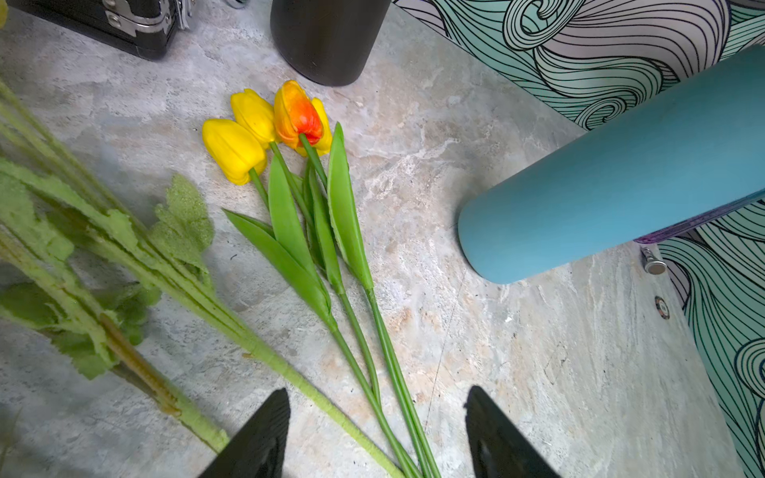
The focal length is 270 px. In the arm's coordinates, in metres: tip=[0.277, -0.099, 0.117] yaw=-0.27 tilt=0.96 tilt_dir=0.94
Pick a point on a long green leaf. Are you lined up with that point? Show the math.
Long green leaf: at (306, 286)
Going straight down, the gripper lands at: (306, 382)
Gap right in the image ≈ -0.008 m
Gap up in the image ≈ 0.060 m
Image right, in the arm's axes = (cos(yaw), sin(yaw)) = (cos(-0.27), sin(-0.27)) = (0.964, -0.267)
Image up, in the arm's axes = (-sin(yaw), cos(yaw)) = (0.267, 0.964)
Move = gap right × image right + gap up × image up = -0.008 × (0.964, -0.267) + 0.060 × (0.267, 0.964) = (0.008, 0.060) m
New position = tip + move = (0.277, -0.099) + (0.008, 0.060) = (0.285, -0.039) m
Length of the move = √(0.008² + 0.060²) = 0.061 m
Lined up (within 0.02 m)? 0.061 ≥ 0.02, so no
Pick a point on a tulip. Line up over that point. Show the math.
Tulip: at (253, 110)
Going straight down, the gripper lands at: (306, 382)
Gap right in the image ≈ -0.066 m
Gap up in the image ≈ 0.179 m
Image right, in the arm's axes = (cos(yaw), sin(yaw)) = (cos(-0.27), sin(-0.27)) = (0.964, -0.267)
Image up, in the arm's axes = (-sin(yaw), cos(yaw)) = (0.267, 0.964)
Move = gap right × image right + gap up × image up = -0.066 × (0.964, -0.267) + 0.179 × (0.267, 0.964) = (-0.016, 0.190) m
New position = tip + move = (0.277, -0.099) + (-0.016, 0.190) = (0.261, 0.091) m
Length of the move = √((-0.016)² + 0.190²) = 0.191 m
Lined up before moving (within 0.02 m)? 0.191 ≥ 0.02, so no
